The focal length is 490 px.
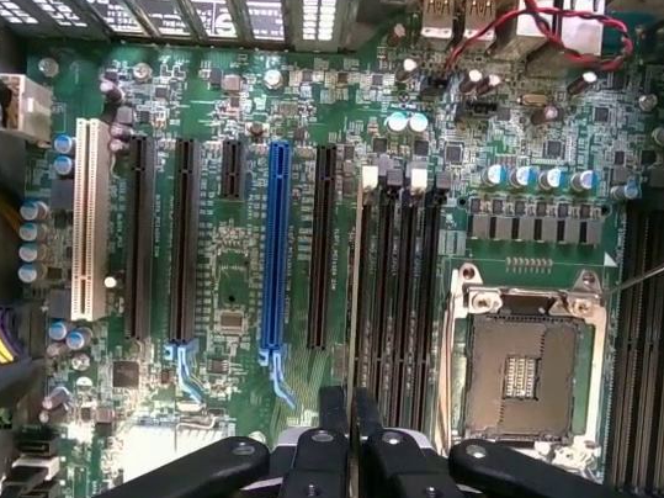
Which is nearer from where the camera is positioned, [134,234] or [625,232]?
[134,234]

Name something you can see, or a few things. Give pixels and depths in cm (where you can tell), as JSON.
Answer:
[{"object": "CPU socket", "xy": [524, 370], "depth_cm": 22.6}, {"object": "motherboard", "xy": [222, 295], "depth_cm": 21.7}, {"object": "ram", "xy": [355, 285]}]

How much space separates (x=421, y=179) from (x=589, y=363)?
119 millimetres

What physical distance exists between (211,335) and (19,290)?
0.298ft

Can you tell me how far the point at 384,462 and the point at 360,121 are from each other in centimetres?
15.7

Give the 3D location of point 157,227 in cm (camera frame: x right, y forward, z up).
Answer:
(-7.9, 21.4, 1.0)

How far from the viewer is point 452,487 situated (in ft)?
0.28

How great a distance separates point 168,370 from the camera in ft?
0.70

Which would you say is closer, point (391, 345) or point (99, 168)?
point (99, 168)

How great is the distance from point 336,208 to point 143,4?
0.11m

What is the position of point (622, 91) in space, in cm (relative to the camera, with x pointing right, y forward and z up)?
(13.1, 22.7, 7.1)

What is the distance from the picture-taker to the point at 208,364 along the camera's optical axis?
0.712 feet

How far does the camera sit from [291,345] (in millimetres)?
220

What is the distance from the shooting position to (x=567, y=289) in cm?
22.7

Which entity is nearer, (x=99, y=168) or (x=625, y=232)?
(x=99, y=168)

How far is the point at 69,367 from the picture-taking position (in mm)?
212

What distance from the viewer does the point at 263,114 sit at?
216 millimetres

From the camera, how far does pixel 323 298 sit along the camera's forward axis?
21.5cm
